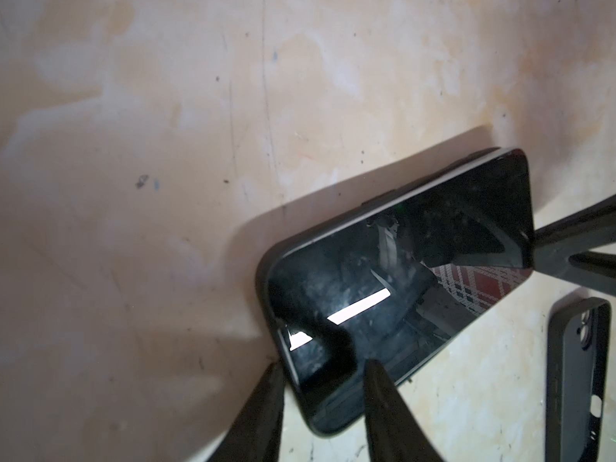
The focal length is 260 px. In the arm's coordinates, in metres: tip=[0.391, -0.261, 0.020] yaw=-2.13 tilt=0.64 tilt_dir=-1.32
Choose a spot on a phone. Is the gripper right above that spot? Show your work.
Phone: at (356, 301)
Spot straight below the gripper: (320, 376)
Error right in the picture ≈ 0.014 m
Error up in the picture ≈ 0.024 m
Picture right, in the arm's axes = (cos(yaw), sin(yaw)) = (cos(-2.13), sin(-2.13)) = (-0.531, -0.848)
Picture up, in the arm's axes = (-sin(yaw), cos(yaw)) = (0.848, -0.531)
Move = error right × picture right + error up × picture up = 0.014 × (-0.531, -0.848) + 0.024 × (0.848, -0.531) = (0.013, -0.025) m
Goal = tip + move = (0.391, -0.261) + (0.013, -0.025) = (0.404, -0.286) m
Length of the move = √(0.013² + (-0.025)²) = 0.028 m
Lined up (within 0.02 m)? 0.028 ≥ 0.02, so no
